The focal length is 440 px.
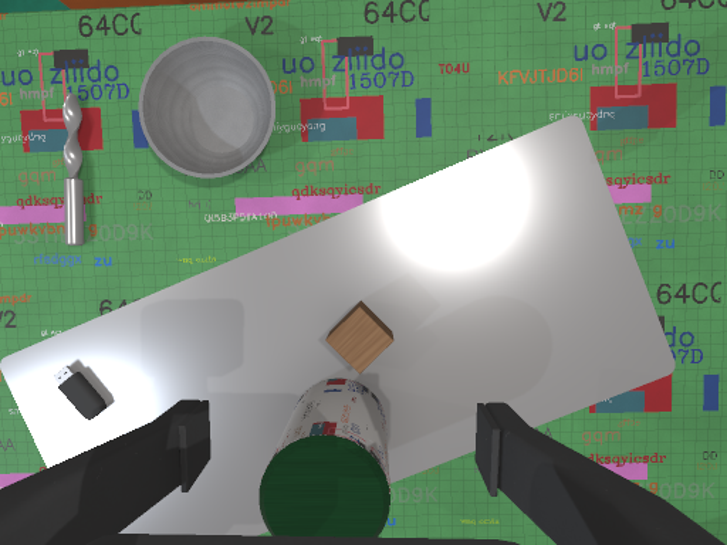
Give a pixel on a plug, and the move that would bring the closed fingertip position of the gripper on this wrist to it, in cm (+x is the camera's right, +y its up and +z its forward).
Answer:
(80,393), offset (-21.5, -3.8, 18.7)

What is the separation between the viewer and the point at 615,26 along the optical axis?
0.326 meters

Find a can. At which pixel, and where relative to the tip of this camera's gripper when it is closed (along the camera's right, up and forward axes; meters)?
[330,466], offset (-0.011, -0.049, 0.082)

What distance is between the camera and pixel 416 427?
1.150ft

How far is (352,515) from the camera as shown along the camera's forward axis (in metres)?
0.242

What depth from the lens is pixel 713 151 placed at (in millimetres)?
330

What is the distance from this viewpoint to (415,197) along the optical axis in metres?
0.338

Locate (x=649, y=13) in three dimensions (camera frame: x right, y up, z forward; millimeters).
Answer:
(211, 191, 324)

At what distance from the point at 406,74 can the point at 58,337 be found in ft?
1.127

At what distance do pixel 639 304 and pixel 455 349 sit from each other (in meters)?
0.146

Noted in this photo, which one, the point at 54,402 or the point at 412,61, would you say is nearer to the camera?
the point at 412,61

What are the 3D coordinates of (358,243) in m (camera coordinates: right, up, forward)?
(-0.004, 0.023, 0.342)

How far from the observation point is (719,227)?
33.4 cm

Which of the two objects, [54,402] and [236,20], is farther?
[54,402]

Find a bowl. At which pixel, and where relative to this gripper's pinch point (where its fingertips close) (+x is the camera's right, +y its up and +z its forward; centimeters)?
[206,107], offset (-11.1, 18.3, 17.5)

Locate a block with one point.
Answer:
(359,337)

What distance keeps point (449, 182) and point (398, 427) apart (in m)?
0.197

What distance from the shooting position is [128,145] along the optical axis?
0.341m

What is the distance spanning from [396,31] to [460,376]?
10.57 inches

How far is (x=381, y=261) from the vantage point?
34.2 centimetres
